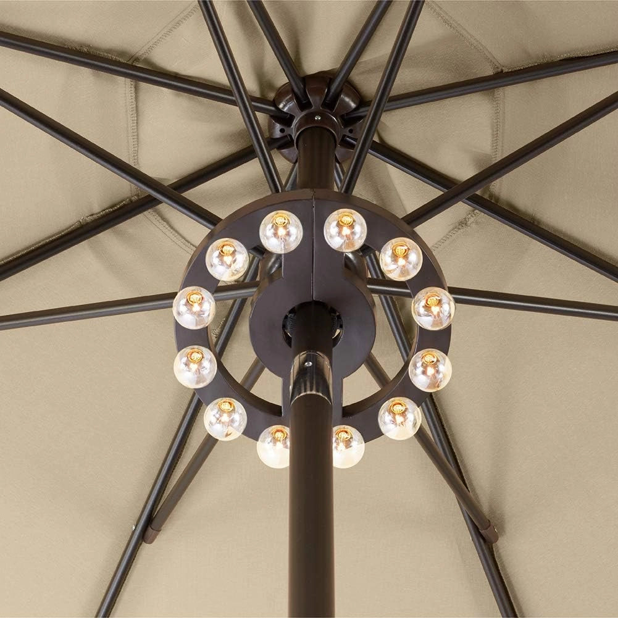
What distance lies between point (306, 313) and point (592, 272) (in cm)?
170

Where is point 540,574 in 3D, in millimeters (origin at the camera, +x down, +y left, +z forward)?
(1254, -1093, 4699)

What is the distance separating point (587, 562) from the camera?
184 inches

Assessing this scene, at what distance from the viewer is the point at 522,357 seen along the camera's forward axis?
15.1 ft

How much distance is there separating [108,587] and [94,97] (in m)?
2.26

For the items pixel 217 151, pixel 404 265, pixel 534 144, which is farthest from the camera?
pixel 217 151

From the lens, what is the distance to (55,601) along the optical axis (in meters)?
4.80

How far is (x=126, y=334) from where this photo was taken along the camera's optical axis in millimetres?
4633

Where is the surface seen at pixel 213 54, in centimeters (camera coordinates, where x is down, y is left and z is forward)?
(-109, 41, 425)

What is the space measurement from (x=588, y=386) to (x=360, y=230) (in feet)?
6.18

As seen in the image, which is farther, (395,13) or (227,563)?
(227,563)

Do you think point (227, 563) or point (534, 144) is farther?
point (227, 563)

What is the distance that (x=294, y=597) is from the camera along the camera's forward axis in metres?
2.39

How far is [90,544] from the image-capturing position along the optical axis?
476 cm

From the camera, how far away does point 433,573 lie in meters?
4.86

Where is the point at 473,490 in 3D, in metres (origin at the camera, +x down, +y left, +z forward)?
(0.86, -0.78, 4.73)

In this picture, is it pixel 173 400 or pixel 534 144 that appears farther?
pixel 173 400

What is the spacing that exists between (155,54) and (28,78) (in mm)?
537

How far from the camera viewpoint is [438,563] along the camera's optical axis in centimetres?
484

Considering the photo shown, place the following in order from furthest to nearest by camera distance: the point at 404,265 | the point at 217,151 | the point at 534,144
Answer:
the point at 217,151
the point at 534,144
the point at 404,265

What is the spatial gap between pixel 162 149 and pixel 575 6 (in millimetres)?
1870

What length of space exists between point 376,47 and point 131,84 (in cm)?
107

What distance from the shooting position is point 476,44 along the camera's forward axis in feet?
13.8
